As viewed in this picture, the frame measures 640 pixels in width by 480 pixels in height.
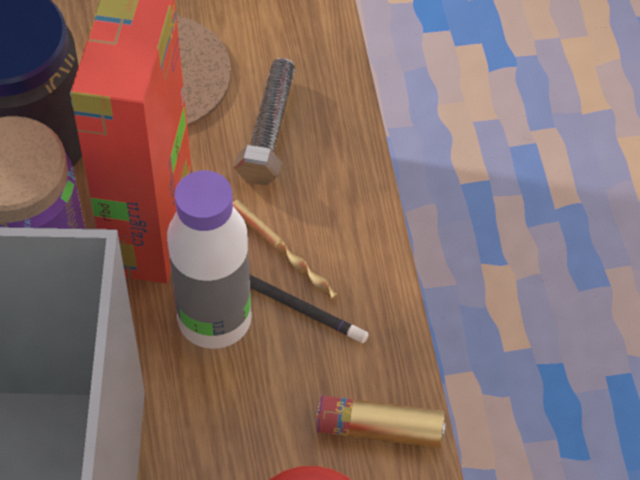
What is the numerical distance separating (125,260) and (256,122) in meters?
0.13

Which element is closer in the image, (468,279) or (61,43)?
(61,43)

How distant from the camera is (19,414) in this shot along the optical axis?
37.84 inches

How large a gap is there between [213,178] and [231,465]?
0.17 meters

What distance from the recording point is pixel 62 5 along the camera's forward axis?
112.8 cm

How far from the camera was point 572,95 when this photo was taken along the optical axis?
187.5cm

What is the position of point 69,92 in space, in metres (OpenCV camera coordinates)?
(-0.148, -0.087, 0.999)

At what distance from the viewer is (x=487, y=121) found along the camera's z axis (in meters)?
1.85

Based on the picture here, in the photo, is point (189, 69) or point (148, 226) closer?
point (148, 226)

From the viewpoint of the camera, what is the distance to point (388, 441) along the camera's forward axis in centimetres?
94.9

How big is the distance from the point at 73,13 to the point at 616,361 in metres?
0.78

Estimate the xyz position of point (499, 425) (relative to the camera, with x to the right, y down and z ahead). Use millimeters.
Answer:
(175, 181, 1656)

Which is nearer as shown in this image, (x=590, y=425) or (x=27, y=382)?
(x=27, y=382)

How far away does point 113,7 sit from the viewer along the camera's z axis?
895mm

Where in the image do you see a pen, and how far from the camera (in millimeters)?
[308, 309], 995 millimeters

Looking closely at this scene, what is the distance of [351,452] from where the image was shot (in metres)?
0.95

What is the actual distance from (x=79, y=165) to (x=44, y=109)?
0.253ft

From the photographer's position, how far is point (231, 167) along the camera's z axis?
1.06 meters
